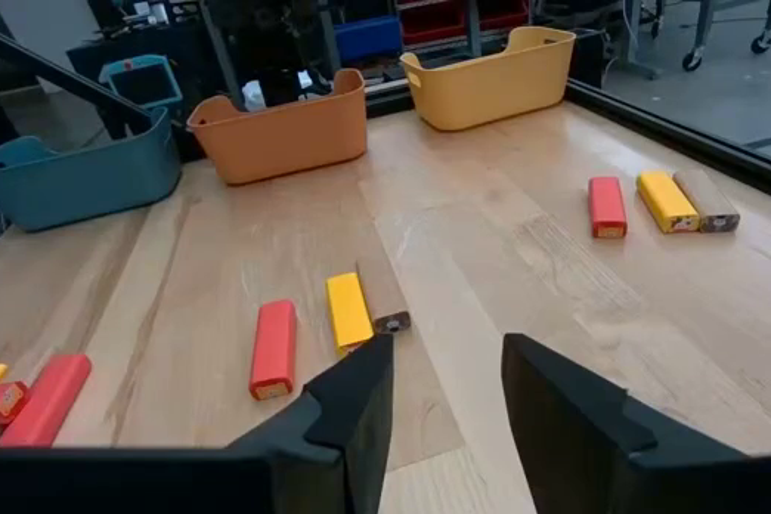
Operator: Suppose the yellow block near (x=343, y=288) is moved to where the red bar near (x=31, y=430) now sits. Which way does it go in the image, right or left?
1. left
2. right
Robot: 1.
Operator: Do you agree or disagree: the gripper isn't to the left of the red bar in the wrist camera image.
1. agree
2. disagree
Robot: 1.
